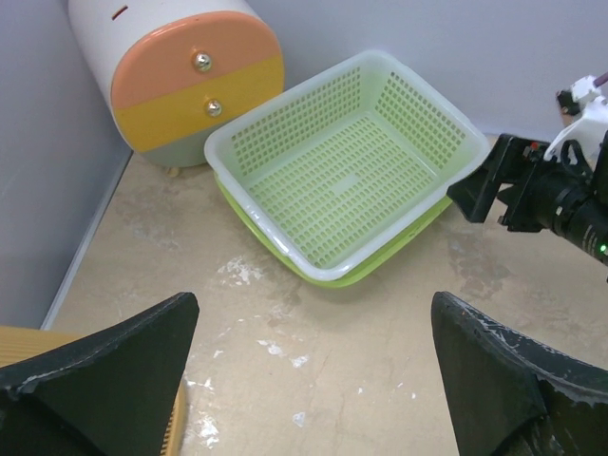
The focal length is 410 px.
Projected onto the approach axis, the distance from the fingertips to the large container near (183, 56) comes to 36.8 cm.
The left-right offset of the large container near (183, 56) with respect to the end effector is 16.3 cm to the left.
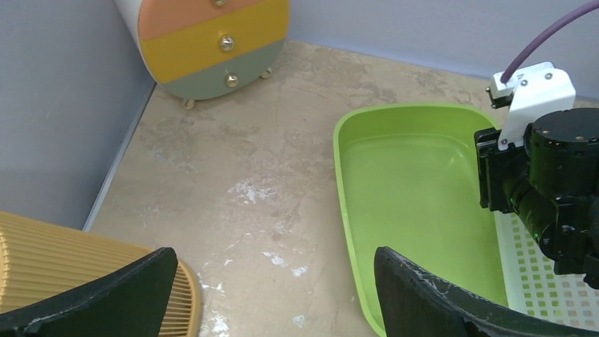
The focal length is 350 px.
Projected onto the approach axis, the distance from the fingertips to the yellow ribbed bin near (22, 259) comes to 2.9 cm.
The left-right offset of the yellow ribbed bin with respect to the end effector is 15.8 cm to the left.
